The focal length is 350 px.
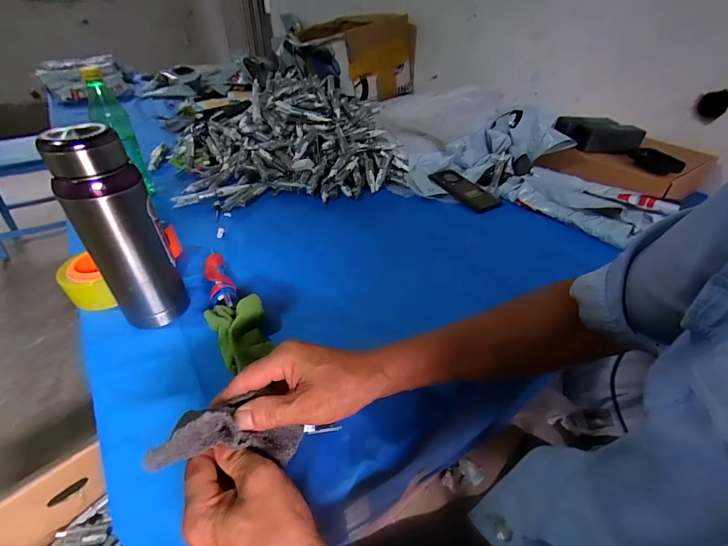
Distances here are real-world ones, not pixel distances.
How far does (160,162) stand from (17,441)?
871 millimetres

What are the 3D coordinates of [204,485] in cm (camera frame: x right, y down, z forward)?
(-11.7, 15.4, 25.6)

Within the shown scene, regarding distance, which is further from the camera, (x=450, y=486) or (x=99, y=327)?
(x=450, y=486)

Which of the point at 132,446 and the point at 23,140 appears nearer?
the point at 132,446

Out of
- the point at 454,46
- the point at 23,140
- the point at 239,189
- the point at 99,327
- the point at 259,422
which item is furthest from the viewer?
the point at 23,140

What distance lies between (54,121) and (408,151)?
123.3 cm

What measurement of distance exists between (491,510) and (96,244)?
49.3cm

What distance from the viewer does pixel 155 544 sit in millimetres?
284

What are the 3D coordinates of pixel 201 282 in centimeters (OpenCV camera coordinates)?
(-24.5, 1.4, 52.9)

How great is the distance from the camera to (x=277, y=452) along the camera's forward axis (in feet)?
0.94

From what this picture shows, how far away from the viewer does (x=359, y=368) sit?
30.0 cm

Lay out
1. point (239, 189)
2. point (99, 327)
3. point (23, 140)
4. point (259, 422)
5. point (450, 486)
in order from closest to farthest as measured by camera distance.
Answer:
point (259, 422), point (99, 327), point (239, 189), point (450, 486), point (23, 140)

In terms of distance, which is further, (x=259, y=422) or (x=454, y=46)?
(x=454, y=46)

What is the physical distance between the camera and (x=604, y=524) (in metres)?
0.28

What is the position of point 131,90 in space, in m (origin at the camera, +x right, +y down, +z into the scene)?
(-0.988, -0.775, 1.487)

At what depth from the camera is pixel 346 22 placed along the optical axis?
1.37m

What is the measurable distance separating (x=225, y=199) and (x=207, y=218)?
0.191 feet

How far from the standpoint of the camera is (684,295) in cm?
25.4

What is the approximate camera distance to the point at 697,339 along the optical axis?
0.832 ft

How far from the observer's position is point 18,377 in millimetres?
1086

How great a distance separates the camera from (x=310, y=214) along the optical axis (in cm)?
71.4

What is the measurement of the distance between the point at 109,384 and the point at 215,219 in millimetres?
365

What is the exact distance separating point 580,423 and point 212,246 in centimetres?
103.8
